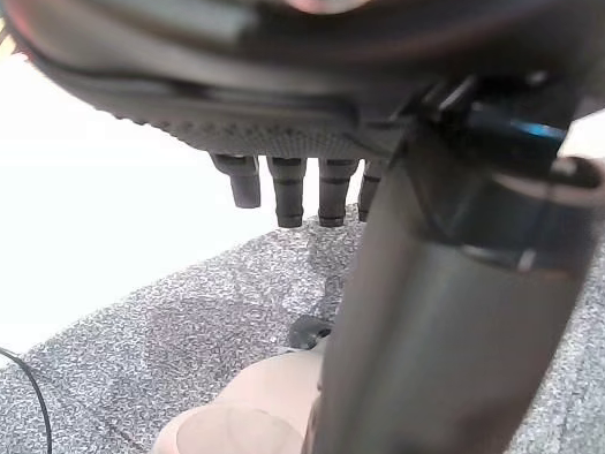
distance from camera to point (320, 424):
8.6 cm
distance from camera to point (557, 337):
5.7 cm
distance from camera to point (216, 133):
7.7 cm
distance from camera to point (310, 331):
46.8 cm
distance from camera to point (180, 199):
52.7 cm
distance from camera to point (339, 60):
5.3 cm
